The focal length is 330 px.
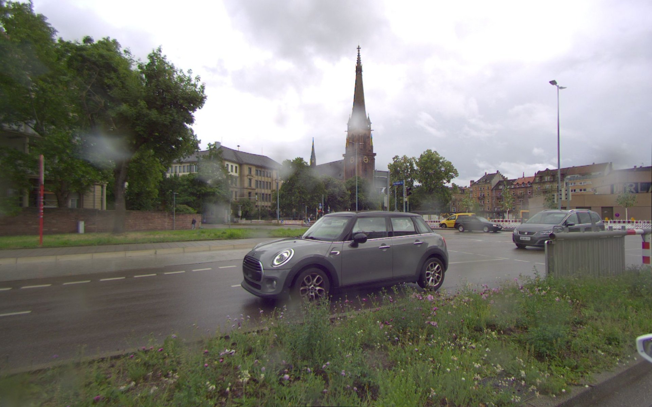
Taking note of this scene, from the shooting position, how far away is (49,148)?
2634 cm

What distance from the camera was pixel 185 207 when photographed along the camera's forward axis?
47883 mm

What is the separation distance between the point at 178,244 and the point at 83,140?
2696 cm

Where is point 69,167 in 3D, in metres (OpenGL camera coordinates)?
(-21.59, 3.11, -27.82)

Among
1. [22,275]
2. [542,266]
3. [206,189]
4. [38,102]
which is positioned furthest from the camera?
[206,189]

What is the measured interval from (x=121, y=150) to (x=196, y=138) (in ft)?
137

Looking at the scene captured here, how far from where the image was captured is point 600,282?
6115 millimetres

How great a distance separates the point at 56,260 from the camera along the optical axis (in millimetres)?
11201

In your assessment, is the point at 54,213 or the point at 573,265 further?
the point at 54,213

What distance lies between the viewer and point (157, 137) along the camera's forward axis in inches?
739

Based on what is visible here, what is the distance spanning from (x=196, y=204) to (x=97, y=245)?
44496mm

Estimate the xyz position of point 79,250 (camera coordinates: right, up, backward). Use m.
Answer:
(-8.86, -1.52, -11.92)

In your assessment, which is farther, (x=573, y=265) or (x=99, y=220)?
(x=99, y=220)

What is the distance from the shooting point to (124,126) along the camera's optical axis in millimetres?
20887

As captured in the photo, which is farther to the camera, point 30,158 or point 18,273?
point 30,158

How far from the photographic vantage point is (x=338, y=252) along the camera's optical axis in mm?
5443

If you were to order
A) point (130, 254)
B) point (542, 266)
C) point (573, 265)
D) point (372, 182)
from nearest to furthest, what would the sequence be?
point (542, 266) → point (573, 265) → point (130, 254) → point (372, 182)

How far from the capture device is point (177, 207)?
47221 mm

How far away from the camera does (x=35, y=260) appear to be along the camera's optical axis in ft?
35.9

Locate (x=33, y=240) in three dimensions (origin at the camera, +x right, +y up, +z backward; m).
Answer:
(-11.97, -1.36, -13.55)

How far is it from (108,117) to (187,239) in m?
7.33

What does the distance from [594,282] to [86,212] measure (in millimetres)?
39551

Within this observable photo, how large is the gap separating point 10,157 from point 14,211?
9901 millimetres
